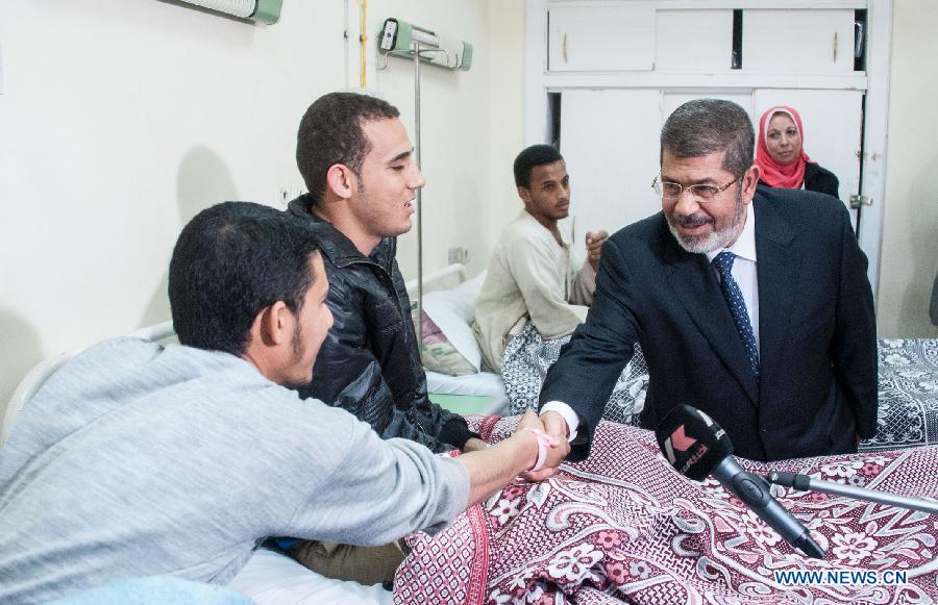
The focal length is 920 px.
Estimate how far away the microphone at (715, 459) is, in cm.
123.7
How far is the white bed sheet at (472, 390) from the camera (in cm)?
366.6
